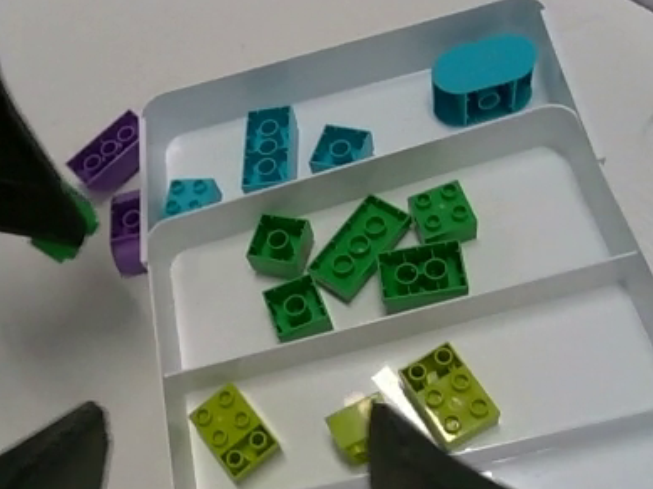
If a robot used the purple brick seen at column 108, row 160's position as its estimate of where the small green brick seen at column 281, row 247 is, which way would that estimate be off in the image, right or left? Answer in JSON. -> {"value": "left"}
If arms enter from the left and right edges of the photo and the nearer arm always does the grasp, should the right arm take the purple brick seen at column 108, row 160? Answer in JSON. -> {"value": "no"}
